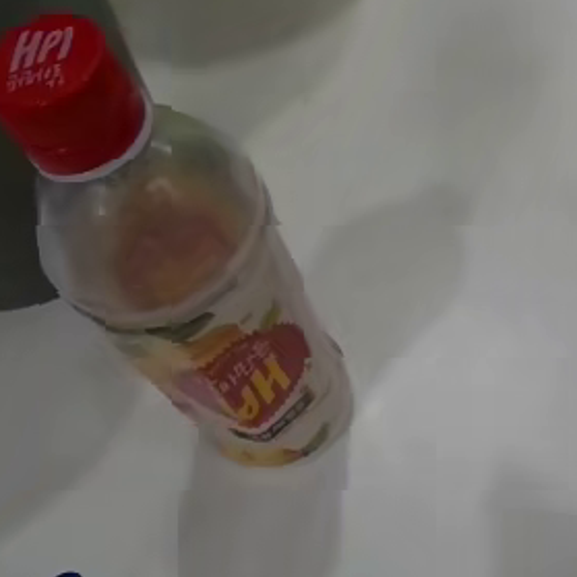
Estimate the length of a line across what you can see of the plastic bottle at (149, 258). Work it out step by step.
True size ≈ 6.2 cm
Edge pixels: (93, 317), (245, 159)
Apparent size = sqrt((245 - 93)^2 + (317 - 159)^2) = 219 px
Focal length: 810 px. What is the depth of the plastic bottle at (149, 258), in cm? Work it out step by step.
Depth = focal length * true size / apparent size = 810 * 6.2 / 219 = 22.9 cm
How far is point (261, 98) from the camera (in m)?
0.451
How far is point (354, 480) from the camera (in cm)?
35.5
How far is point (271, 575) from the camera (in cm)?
34.3
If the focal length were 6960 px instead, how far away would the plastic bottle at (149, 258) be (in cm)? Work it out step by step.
Depth = focal length * true size / apparent size = 6960 * 6.2 / 219 = 197.0 cm
